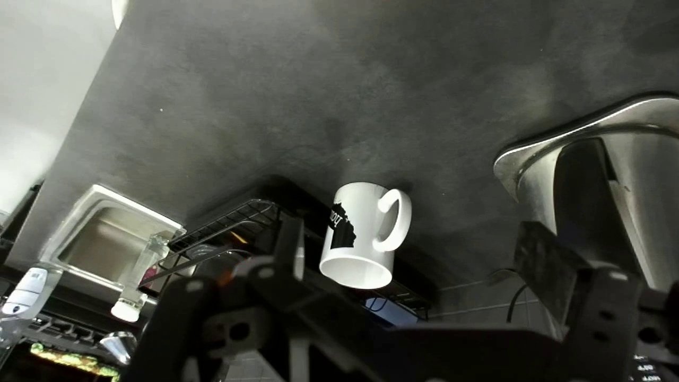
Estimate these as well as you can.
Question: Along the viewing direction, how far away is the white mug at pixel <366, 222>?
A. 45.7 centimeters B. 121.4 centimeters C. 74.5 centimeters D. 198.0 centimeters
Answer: A

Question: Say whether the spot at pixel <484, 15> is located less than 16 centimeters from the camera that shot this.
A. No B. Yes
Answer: A

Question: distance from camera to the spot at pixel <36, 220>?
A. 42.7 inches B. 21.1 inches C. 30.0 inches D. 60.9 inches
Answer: C

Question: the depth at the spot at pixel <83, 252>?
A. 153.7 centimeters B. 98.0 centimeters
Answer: B

